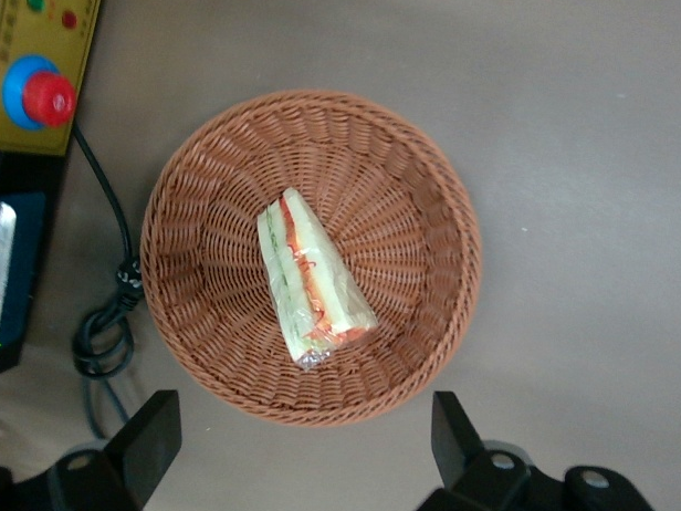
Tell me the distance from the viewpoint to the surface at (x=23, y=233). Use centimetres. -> Around 38.1 cm.
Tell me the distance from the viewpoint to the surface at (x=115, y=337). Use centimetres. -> Around 44.6 cm.
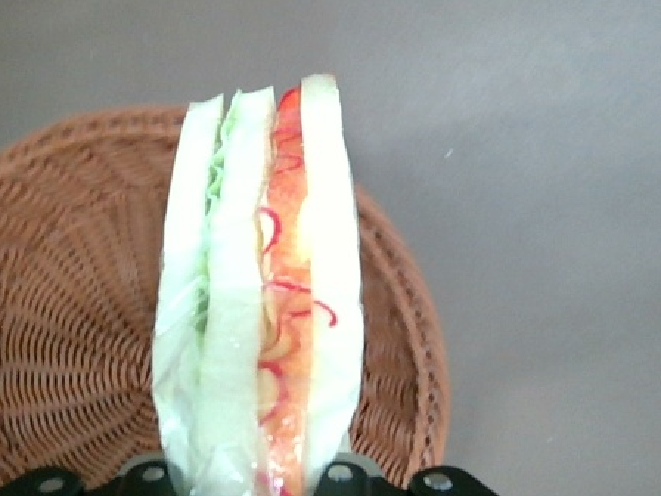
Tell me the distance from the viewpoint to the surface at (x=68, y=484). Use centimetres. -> Around 11.0 cm.
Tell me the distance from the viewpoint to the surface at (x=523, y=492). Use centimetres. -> Around 35.1 cm.
